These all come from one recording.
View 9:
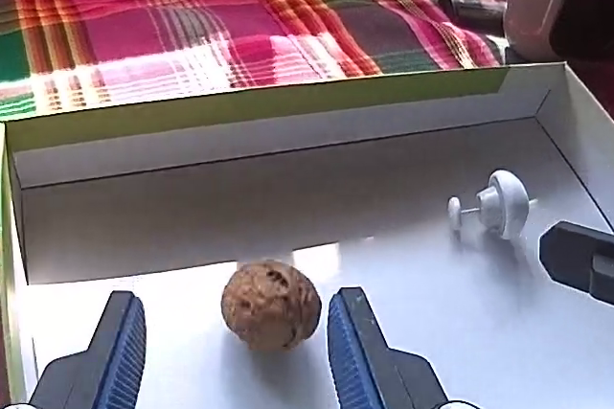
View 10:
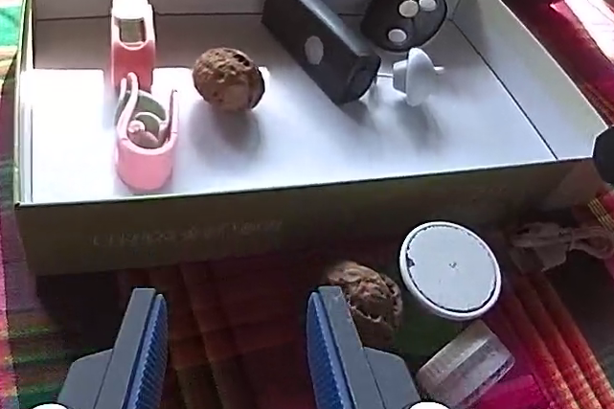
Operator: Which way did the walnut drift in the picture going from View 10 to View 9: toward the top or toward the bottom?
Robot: Toward the bottom
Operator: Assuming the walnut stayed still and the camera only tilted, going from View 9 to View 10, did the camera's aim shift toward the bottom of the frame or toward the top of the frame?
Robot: Toward the bottom of the frame
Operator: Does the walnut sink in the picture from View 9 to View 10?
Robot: No
